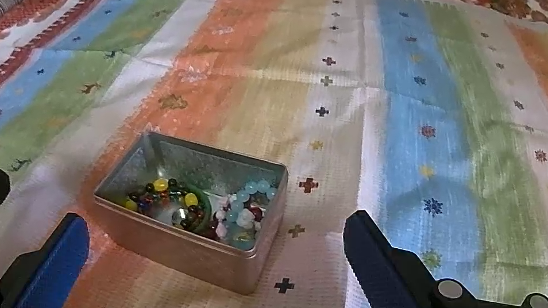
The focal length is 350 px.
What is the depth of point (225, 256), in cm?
23.3
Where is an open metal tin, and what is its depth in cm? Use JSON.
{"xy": [269, 227], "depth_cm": 25.9}
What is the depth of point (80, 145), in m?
0.40
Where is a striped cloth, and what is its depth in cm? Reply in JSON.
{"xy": [424, 106], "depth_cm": 41.5}
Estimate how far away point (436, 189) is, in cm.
32.4
